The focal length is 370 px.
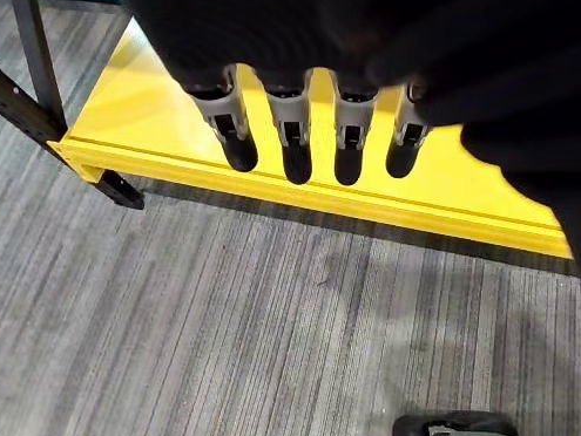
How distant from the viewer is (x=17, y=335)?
26.37 inches

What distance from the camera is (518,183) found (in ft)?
0.227

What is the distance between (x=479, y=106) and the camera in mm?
61

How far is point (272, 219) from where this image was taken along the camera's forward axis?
0.682m

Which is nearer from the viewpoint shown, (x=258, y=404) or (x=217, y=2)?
(x=217, y=2)

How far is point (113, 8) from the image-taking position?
37.60 inches

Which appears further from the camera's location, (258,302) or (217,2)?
(258,302)

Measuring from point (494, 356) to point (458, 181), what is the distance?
0.303 metres

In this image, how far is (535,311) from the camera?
551 millimetres

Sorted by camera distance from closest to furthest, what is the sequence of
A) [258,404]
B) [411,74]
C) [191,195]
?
[411,74], [258,404], [191,195]

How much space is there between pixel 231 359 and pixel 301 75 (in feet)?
1.892

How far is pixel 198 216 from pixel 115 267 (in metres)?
0.173

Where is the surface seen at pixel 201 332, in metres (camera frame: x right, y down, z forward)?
(-0.150, 0.195, 0.623)

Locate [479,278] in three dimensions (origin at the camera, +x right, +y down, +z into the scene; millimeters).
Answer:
(321, 102, 586)

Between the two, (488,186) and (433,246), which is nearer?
(488,186)

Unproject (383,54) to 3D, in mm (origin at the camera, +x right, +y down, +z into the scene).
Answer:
(16, -28, 65)

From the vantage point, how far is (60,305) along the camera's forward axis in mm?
681

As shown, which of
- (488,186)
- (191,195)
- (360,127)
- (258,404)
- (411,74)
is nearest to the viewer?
(411,74)

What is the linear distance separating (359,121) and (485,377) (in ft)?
1.830

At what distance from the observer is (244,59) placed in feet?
0.259

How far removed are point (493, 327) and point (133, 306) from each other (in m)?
0.613

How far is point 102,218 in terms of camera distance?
735 millimetres

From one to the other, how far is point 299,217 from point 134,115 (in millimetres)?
298
